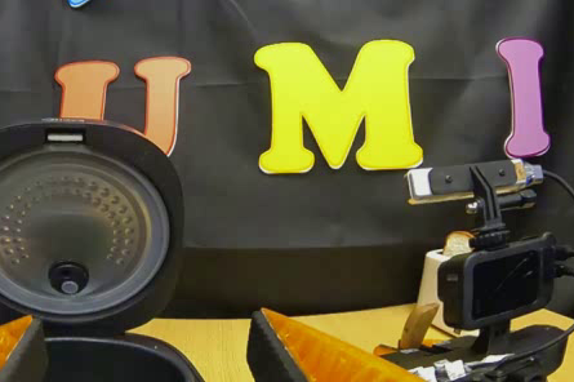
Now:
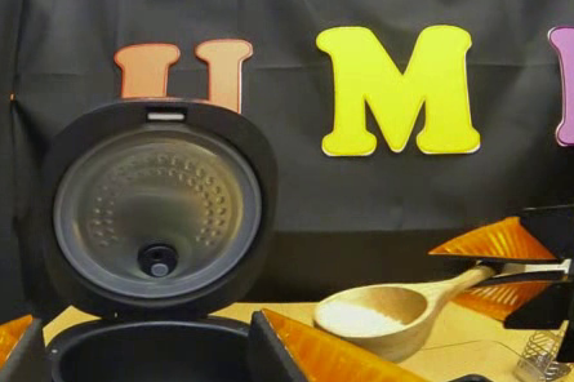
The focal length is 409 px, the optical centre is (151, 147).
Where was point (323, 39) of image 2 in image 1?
[261, 55]
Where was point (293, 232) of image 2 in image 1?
[230, 249]
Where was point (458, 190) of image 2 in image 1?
[400, 206]
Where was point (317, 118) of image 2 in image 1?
[254, 135]
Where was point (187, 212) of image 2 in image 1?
[96, 231]
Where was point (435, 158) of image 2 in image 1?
[375, 174]
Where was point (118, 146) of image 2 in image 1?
[21, 166]
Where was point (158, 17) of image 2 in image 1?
[99, 34]
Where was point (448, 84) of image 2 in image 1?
[389, 99]
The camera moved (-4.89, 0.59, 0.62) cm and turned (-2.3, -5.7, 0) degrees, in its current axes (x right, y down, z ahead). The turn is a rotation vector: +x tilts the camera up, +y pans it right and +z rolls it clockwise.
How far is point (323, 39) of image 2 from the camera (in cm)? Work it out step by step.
Match in image 1: (261, 55)
Lens distortion: too large to triangulate
Depth ≈ 75.5 cm
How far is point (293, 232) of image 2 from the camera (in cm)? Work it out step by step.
Match in image 1: (230, 249)
Lens distortion: too large to triangulate
Depth ≈ 76.7 cm
